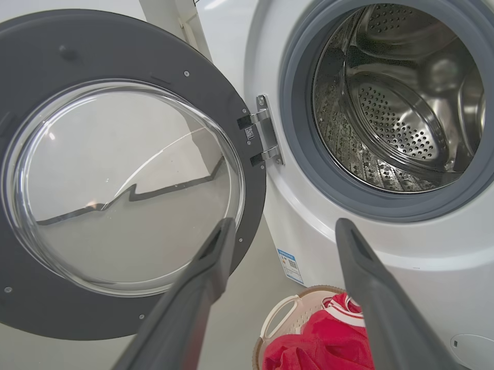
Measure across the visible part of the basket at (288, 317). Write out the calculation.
True size: about 18.2 cm
Opposite edges: (252, 352), (324, 285)
Size in the image = sqrt((324 - 252)^2 + (352 - 285)^2) = 98 px
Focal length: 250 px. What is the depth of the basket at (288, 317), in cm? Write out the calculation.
Distance = focal length * true size / size in the image = 250 * 18.2 / 98 = 46.4 cm
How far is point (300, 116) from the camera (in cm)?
45.0
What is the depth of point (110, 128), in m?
0.327
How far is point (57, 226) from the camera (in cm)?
30.8
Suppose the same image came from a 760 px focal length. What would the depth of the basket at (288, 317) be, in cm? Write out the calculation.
Distance = focal length * true size / size in the image = 760 * 18.2 / 98 = 141.1 cm
